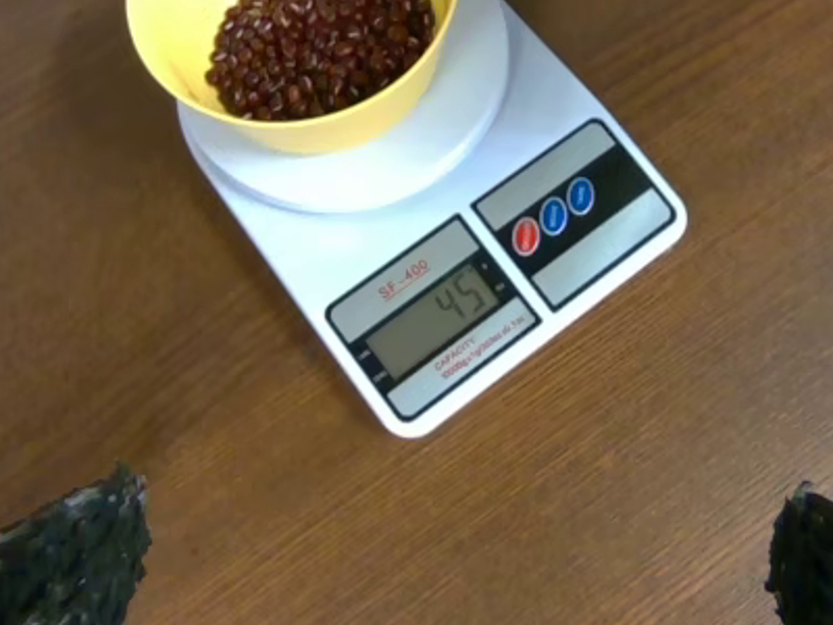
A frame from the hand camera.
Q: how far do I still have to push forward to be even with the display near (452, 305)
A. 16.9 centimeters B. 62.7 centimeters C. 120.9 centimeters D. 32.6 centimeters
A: A
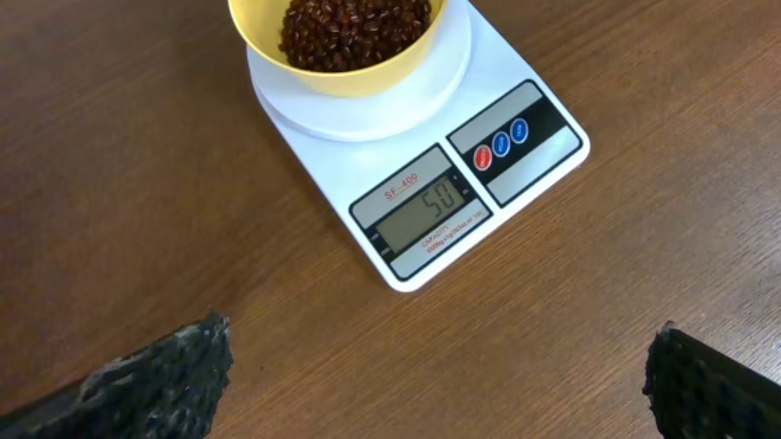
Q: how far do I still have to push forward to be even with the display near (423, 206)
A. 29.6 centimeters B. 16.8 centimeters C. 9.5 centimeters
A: B
